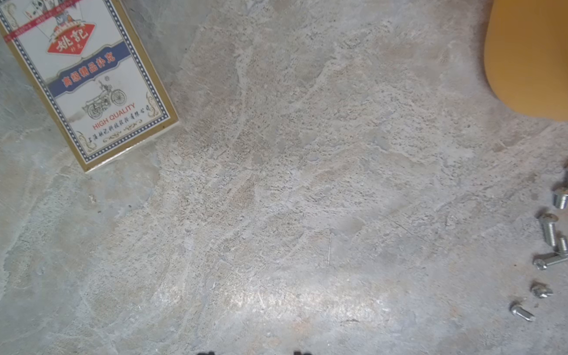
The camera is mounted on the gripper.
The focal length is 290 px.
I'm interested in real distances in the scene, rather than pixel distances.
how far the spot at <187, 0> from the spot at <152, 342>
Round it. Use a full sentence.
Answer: Measured point to point, the spot at <187, 0> and the spot at <152, 342> are 20cm apart.
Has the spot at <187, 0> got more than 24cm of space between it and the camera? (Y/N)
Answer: N.
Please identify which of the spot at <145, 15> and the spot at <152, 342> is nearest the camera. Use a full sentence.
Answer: Of the spot at <145, 15> and the spot at <152, 342>, the shallower in depth is the spot at <145, 15>.
